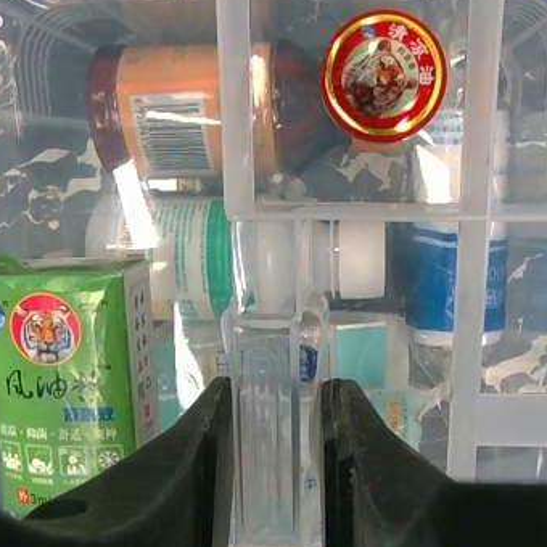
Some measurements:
### Tell me the gap between the fingertips and the green packet near x=65, y=324.
A: 10.5 centimetres B: 5.1 centimetres
B

